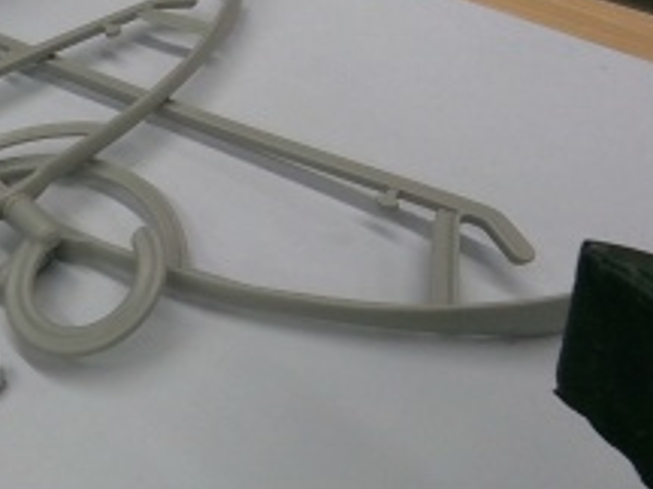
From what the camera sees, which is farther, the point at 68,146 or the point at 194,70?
the point at 194,70

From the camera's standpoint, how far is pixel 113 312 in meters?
0.236

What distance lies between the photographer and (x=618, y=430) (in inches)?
3.74

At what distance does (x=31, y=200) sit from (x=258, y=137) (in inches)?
4.31

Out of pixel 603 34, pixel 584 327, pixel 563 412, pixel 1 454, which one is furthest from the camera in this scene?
pixel 603 34

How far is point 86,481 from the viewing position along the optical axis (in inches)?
7.98

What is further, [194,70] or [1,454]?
[194,70]

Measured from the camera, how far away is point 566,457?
8.94 inches

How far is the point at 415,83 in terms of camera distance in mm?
365

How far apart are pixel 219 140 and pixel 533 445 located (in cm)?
19.1

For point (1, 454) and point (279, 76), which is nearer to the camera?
point (1, 454)

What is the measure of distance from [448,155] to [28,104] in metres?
0.219

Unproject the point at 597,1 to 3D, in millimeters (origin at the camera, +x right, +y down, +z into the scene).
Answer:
(180, -165, 475)

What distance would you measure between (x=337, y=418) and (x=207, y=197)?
11.9 centimetres

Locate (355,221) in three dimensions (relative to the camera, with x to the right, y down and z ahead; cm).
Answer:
(1.1, -1.0, 29.2)

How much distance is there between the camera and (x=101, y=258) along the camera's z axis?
0.854 feet

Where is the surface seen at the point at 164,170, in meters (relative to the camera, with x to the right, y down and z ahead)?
(-0.077, -0.035, 0.304)

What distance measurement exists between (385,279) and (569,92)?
169 mm

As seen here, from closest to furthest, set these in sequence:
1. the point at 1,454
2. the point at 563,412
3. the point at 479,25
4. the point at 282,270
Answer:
the point at 1,454
the point at 563,412
the point at 282,270
the point at 479,25

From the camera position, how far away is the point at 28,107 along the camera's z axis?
33.0 cm

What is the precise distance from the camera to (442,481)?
217mm

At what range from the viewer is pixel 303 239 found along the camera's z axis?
0.282m

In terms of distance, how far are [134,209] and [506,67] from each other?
221 millimetres
